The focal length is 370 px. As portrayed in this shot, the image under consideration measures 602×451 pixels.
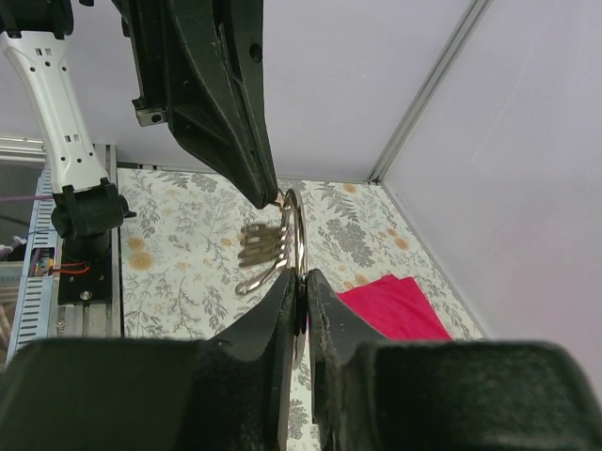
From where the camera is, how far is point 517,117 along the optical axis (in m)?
0.760

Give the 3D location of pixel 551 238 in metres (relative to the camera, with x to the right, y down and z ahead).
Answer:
(0.479, 0.016, 0.706)

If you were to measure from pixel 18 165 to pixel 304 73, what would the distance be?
611 millimetres

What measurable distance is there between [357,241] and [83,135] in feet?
1.938

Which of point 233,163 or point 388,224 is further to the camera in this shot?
point 388,224

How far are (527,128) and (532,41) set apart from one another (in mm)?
171

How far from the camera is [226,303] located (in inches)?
24.80

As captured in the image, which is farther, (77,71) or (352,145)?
(352,145)

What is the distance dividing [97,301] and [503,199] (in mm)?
800

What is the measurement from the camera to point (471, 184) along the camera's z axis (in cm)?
86.0

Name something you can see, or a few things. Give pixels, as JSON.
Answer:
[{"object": "ring", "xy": [296, 235]}]

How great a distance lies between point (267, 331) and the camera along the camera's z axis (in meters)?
0.084

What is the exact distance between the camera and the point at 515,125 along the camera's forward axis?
764mm

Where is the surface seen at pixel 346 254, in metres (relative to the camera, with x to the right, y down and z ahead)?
(0.095, 0.055, 0.827)

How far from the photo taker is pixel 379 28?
2.642ft

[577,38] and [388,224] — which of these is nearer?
[577,38]

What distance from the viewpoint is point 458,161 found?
2.924 feet

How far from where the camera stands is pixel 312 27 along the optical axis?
2.484 feet
